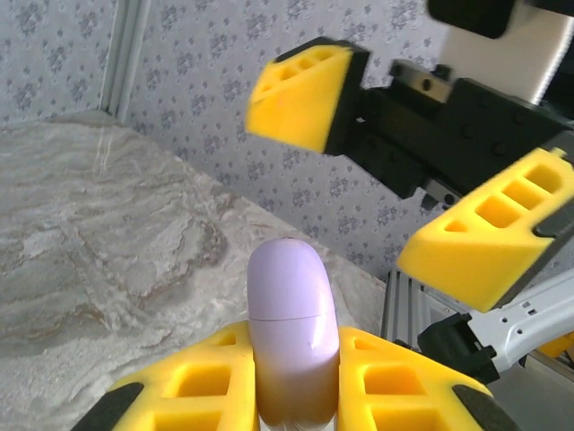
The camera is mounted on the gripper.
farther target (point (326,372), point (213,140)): Point (213,140)
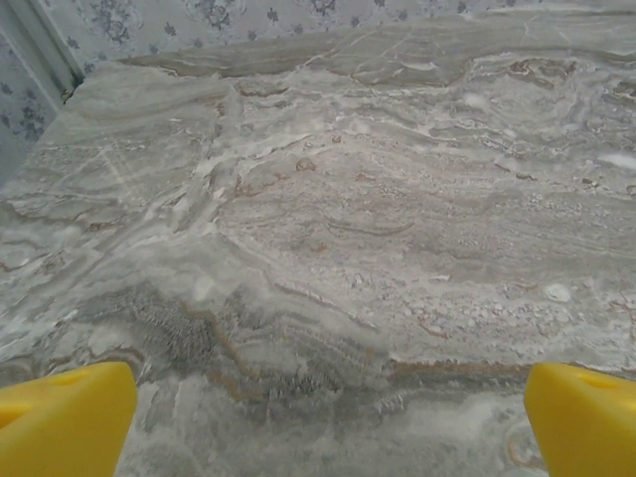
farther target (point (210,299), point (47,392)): Point (210,299)
